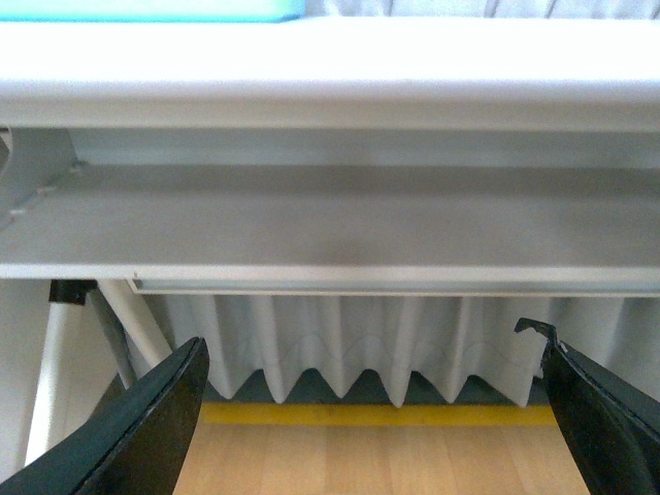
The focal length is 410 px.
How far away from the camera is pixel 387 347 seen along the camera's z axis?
0.854 meters

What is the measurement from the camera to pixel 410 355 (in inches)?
32.83

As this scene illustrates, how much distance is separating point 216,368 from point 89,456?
820 mm

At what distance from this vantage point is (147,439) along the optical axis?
0.074 m

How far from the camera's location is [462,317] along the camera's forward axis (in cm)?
83.8

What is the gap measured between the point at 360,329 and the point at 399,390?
0.473 ft

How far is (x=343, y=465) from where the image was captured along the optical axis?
77.5 centimetres

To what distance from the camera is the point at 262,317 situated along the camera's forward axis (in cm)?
80.1

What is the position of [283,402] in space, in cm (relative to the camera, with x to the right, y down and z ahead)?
(-9.3, 29.9, 82.3)

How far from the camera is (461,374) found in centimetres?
81.9

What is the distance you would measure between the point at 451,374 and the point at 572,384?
2.585 ft

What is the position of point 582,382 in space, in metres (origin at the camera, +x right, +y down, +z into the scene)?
(0.051, 0.026, 0.083)

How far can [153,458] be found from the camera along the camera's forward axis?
0.076 m

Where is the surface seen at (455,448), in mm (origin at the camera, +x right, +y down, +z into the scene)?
(243, 375, 789)

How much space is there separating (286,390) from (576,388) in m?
0.787

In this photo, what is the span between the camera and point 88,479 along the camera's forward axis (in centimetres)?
6.0
